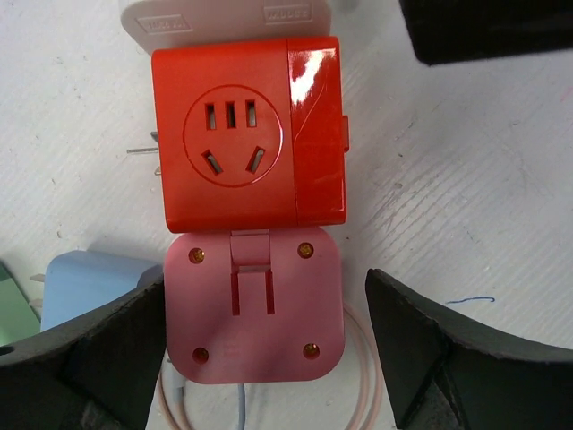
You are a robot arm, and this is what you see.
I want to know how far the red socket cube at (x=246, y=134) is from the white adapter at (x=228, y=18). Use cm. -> 3.3 centimetres.
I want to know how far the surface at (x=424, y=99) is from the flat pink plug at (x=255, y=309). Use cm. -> 11.9 centimetres.
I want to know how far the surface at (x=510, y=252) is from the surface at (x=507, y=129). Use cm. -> 5.8 centimetres.
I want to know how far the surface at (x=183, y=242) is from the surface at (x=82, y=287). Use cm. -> 5.9 centimetres.
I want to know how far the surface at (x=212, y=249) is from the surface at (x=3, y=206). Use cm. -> 12.9 centimetres.
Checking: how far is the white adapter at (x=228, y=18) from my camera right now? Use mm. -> 100 millimetres.
